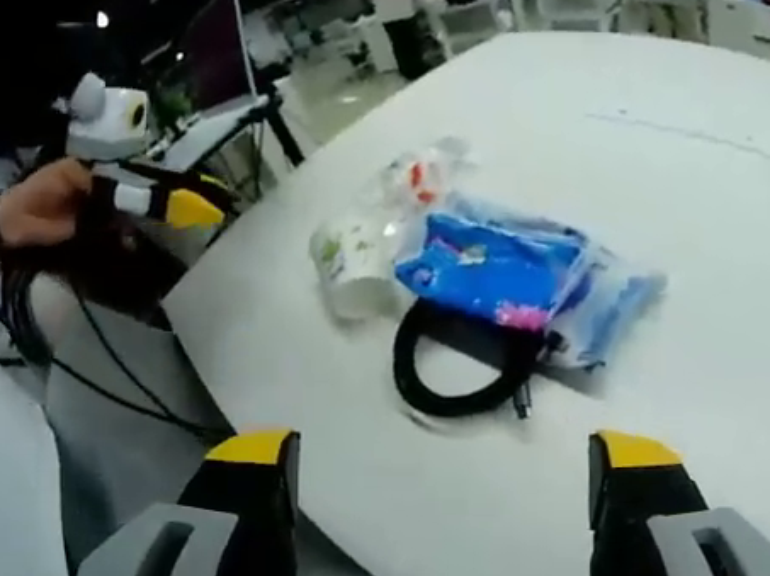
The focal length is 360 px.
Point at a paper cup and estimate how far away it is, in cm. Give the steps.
Location: (347, 248)
Edge pixels: (340, 218), (366, 316)
Size in the image = sqrt((366 - 340)^2 + (316 - 218)^2) = 101 px
Actual size: about 9.3 cm
Distance = focal length * actual size / size in the image = 360 * 9.3 / 101 = 33.1 cm
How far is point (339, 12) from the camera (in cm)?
400.7
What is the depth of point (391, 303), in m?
0.323
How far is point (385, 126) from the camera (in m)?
0.643
